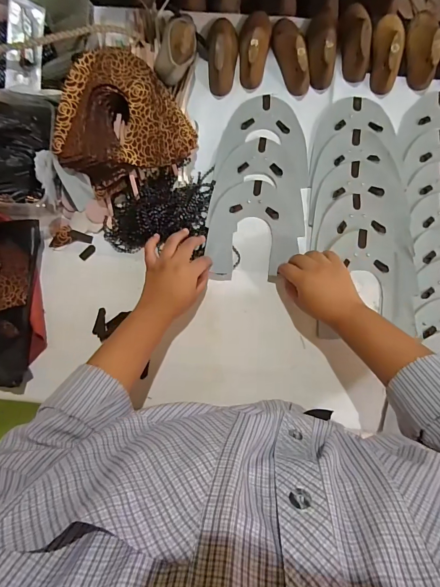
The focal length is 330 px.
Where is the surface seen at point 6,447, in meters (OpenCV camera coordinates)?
(-0.199, 0.144, 0.307)

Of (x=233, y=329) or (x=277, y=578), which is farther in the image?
(x=233, y=329)

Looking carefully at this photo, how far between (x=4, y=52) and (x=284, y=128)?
452 mm

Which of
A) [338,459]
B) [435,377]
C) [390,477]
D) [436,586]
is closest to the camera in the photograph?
[436,586]

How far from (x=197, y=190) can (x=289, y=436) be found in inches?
15.39

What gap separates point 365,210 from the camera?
0.519 metres

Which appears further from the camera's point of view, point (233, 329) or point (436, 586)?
point (233, 329)

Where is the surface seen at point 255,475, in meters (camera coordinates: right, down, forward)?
(0.022, 0.114, 0.206)

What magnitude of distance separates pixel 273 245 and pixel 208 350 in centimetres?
19.1

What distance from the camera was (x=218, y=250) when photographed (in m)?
0.510

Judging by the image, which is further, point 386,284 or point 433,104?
point 433,104

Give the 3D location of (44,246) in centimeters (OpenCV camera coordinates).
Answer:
(-27.7, -7.4, 52.0)

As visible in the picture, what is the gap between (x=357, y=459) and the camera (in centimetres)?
22.2

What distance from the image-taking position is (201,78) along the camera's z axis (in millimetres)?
570

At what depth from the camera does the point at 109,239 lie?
1.704 ft

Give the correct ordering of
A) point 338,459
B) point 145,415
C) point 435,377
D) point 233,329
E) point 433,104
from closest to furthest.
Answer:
point 338,459 < point 145,415 < point 435,377 < point 233,329 < point 433,104

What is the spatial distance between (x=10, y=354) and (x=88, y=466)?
1.068 ft

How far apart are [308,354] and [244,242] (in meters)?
0.196

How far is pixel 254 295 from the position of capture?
505mm

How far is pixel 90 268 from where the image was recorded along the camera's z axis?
1.700 ft

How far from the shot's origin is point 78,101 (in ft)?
1.553

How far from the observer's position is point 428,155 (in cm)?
53.2

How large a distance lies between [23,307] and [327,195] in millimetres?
489
